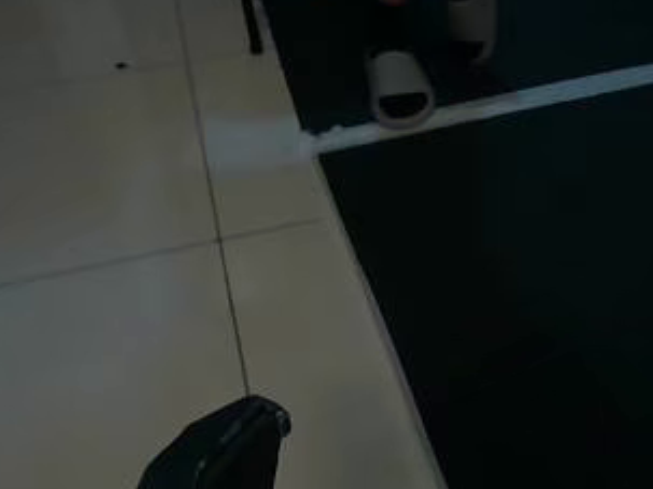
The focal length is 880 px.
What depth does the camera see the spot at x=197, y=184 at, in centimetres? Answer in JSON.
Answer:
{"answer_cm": 141.2}
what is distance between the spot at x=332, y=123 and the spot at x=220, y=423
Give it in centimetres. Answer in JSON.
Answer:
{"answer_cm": 140.8}
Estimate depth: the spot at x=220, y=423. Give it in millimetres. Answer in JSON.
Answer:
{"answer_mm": 103}
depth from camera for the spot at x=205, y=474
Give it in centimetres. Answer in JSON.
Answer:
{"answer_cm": 8.8}
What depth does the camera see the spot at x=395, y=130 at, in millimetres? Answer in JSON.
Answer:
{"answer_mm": 1463}
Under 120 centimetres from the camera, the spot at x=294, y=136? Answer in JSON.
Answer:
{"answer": false}
